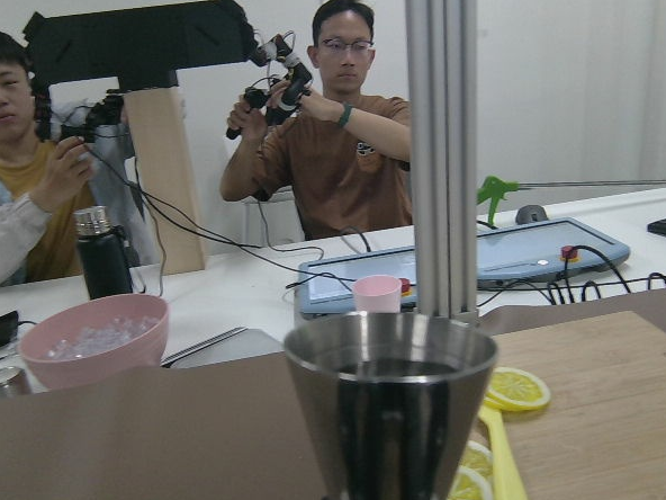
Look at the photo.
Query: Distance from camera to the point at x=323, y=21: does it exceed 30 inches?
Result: yes
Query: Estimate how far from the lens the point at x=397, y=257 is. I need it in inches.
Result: 40.7 inches
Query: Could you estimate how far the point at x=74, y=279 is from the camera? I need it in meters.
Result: 1.216 meters
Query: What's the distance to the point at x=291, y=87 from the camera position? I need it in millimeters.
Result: 1135 millimeters
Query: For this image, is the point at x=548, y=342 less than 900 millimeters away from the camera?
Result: yes
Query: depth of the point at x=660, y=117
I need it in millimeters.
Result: 2223 millimeters
